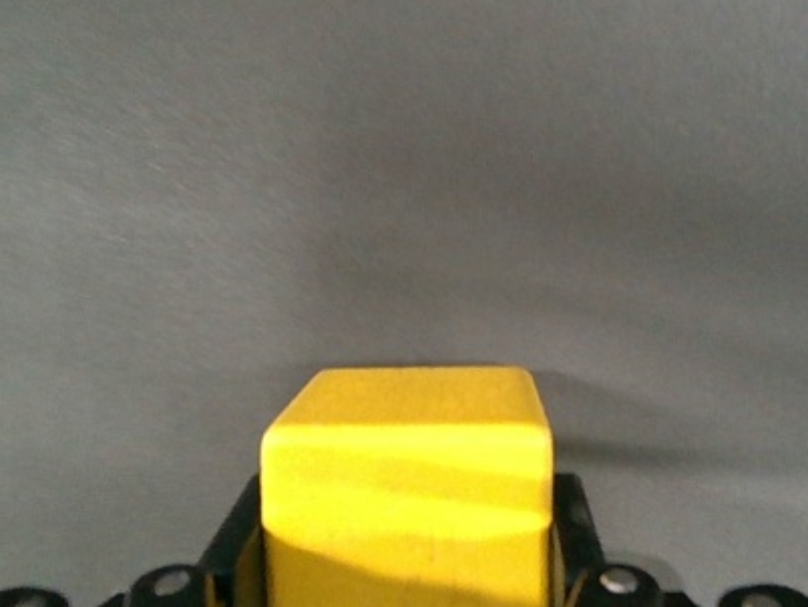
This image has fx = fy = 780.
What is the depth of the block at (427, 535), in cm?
13.3
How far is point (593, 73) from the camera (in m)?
0.189
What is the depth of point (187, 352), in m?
0.194
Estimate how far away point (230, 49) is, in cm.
19.1
